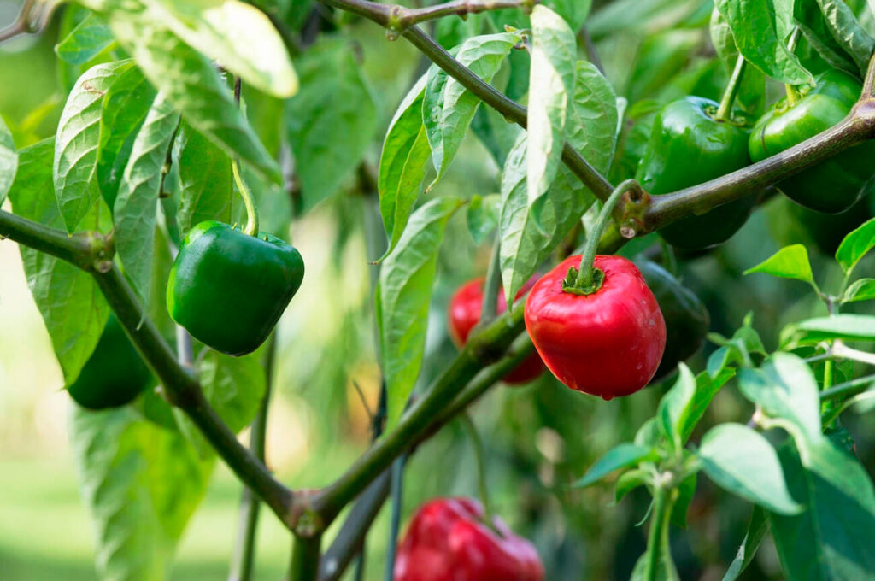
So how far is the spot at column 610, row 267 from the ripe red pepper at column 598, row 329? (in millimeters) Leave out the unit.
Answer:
25
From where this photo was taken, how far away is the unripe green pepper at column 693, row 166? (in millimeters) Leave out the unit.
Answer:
499
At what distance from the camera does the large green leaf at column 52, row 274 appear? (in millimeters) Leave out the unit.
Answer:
519
